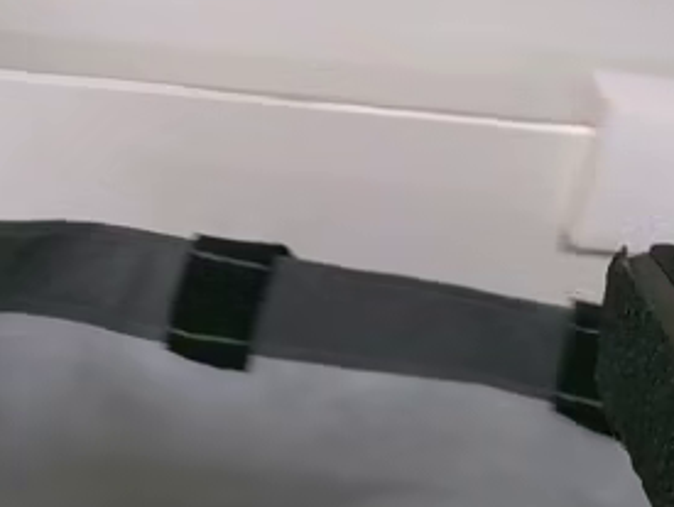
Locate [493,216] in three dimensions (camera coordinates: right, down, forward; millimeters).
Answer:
(62, -15, 381)

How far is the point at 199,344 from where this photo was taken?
0.28 metres

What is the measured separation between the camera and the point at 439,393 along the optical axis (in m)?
0.28

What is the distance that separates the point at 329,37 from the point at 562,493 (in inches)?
11.38

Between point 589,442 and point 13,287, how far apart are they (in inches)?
6.81

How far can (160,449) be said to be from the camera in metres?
0.30

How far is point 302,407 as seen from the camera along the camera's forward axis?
28.8 centimetres

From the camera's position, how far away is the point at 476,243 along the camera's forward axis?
39.0 cm

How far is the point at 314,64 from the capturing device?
51.5 centimetres

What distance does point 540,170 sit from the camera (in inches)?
14.46

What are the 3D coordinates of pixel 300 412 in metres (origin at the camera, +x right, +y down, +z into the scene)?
(-0.011, 0.047, 0.288)

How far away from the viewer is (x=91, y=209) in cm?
38.3

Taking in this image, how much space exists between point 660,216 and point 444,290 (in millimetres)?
133

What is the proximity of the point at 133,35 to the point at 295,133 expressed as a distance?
0.18 m

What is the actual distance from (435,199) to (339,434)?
12.0 centimetres

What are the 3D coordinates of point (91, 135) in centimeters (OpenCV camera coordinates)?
(-9.3, -4.5, 36.4)

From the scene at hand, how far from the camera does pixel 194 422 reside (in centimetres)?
29.2
